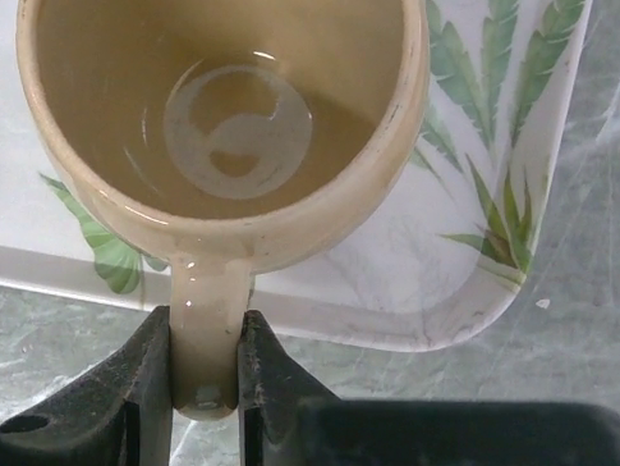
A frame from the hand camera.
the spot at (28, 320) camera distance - 20 cm
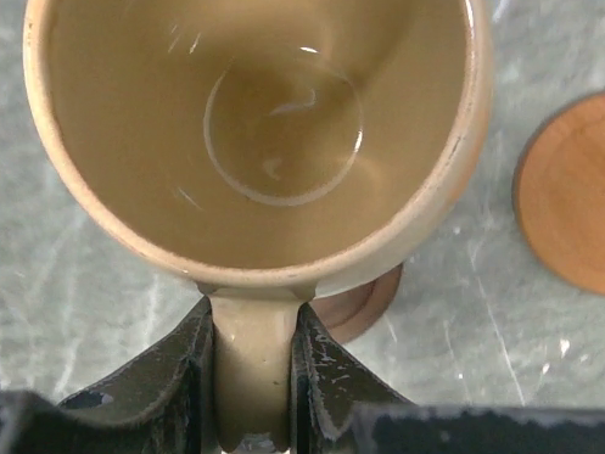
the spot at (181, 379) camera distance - 8 cm
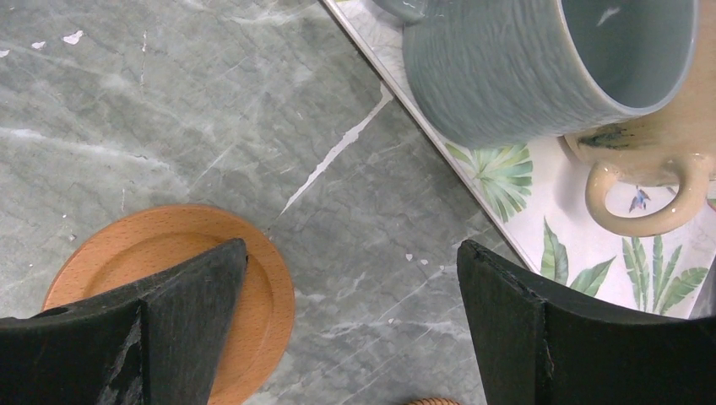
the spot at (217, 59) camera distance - 16 cm
